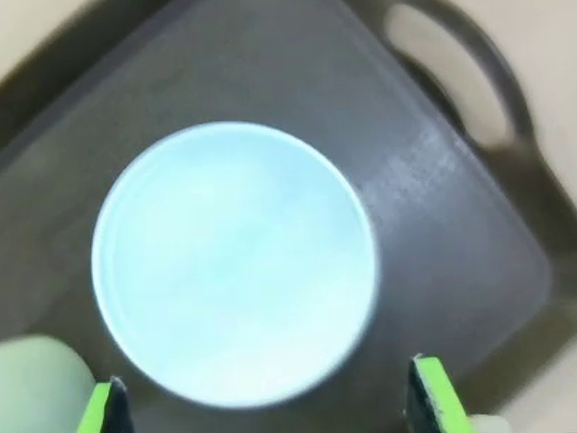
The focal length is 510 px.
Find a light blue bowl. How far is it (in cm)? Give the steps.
Location: (234, 263)
Endpoints: (92, 265), (377, 265)
Apparent span = 377 - 92 = 285 px
Physical span ≈ 11.3 cm
Distance = focal length × physical span / apparent span = 510 × 11.3 / 285 = 20.2 cm
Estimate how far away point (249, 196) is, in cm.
20.5
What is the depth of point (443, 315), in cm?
23.8
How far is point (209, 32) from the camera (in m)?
0.256
